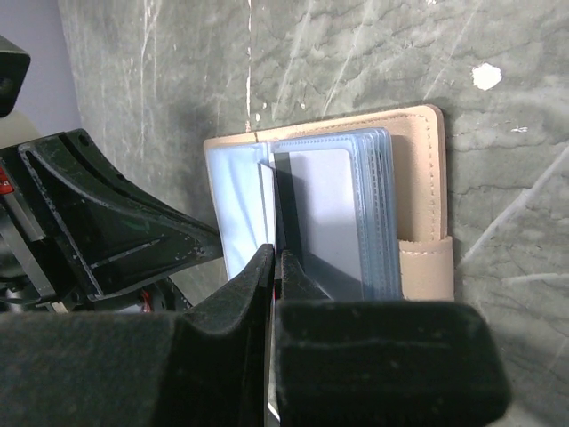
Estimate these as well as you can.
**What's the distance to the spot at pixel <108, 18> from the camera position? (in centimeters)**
Looks like 33.6 cm.

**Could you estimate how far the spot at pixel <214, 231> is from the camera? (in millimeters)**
I'd say 226 mm.

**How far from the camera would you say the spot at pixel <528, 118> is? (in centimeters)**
It's 8.8 cm away.

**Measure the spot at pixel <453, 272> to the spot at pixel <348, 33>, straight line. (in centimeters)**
9.1 cm

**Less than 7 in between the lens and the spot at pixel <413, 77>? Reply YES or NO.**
YES

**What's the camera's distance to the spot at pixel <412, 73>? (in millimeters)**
The camera is 110 mm from the spot at pixel <412, 73>.

